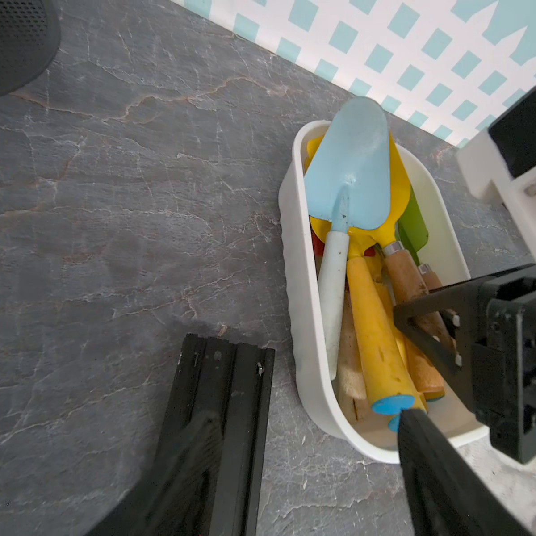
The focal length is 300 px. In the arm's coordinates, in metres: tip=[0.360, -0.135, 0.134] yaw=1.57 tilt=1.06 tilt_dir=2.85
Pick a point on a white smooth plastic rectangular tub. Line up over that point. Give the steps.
White smooth plastic rectangular tub: at (308, 350)
Going straight down, the gripper lands at: (227, 435)
Error right in the image ≈ 0.039 m
Error up in the image ≈ 0.044 m
Image right, in the arm's axes = (cos(yaw), sin(yaw)) = (cos(1.57), sin(1.57)) = (0.001, 1.000)
Image up, in the arm's axes = (-sin(yaw), cos(yaw)) = (-1.000, 0.001)
Move = error right × image right + error up × image up = 0.039 × (0.001, 1.000) + 0.044 × (-1.000, 0.001) = (-0.044, 0.039) m
Target = tip + move = (0.360, -0.135) + (-0.044, 0.039) = (0.316, -0.096) m
Length of the move = √((-0.044)² + 0.039²) = 0.059 m
Lined up already (within 0.02 m)? 0.059 ≥ 0.02, so no
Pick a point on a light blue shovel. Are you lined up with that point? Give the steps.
Light blue shovel: at (347, 177)
Going straight down, the gripper lands at: (227, 435)
Error right in the image ≈ 0.067 m
Error up in the image ≈ 0.176 m
Image right, in the arm's axes = (cos(yaw), sin(yaw)) = (cos(1.57), sin(1.57)) = (0.001, 1.000)
Image up, in the arm's axes = (-sin(yaw), cos(yaw)) = (-1.000, 0.001)
Move = error right × image right + error up × image up = 0.067 × (0.001, 1.000) + 0.176 × (-1.000, 0.001) = (-0.176, 0.067) m
Target = tip + move = (0.360, -0.135) + (-0.176, 0.067) = (0.184, -0.068) m
Length of the move = √((-0.176)² + 0.067²) = 0.188 m
Lined up (within 0.02 m)? 0.188 ≥ 0.02, so no
